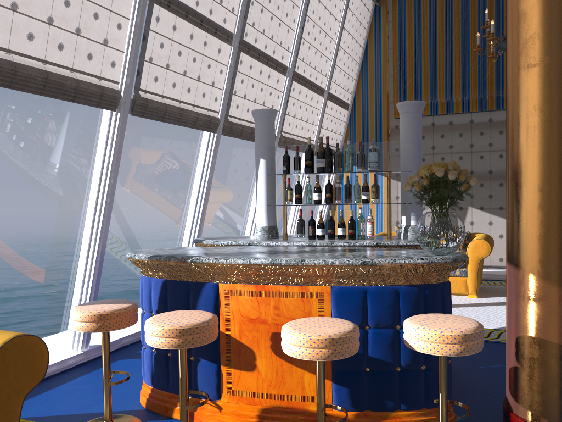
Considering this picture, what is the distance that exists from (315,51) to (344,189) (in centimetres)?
362

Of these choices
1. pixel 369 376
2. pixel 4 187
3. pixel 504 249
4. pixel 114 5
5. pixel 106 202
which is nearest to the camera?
pixel 369 376

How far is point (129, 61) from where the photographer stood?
3985mm

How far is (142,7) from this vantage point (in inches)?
155

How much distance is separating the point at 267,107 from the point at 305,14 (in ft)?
4.87

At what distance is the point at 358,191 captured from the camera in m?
3.99

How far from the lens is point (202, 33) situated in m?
4.79

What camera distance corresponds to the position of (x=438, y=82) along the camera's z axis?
867 centimetres

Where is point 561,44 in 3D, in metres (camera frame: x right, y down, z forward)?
(1.40, -0.89, 2.53)

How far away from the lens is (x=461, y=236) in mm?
2815

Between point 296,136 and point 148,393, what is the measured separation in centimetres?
490

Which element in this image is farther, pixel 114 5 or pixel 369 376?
pixel 114 5

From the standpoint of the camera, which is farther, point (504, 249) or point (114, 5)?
point (504, 249)

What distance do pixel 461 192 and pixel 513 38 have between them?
0.90 m

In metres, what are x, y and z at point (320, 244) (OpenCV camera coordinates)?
(0.23, 0.23, 3.88)

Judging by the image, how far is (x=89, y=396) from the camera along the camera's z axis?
3558mm

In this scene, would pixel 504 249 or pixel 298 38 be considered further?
pixel 504 249

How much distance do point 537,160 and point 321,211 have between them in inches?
72.6

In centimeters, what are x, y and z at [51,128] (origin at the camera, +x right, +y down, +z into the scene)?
(-1122, -410, 2274)

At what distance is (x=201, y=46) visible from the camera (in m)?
4.82

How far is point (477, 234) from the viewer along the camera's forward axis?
7383 mm

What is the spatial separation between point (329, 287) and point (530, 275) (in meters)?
1.11

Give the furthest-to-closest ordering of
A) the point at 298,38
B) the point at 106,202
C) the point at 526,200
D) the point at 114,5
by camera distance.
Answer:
the point at 298,38
the point at 106,202
the point at 114,5
the point at 526,200
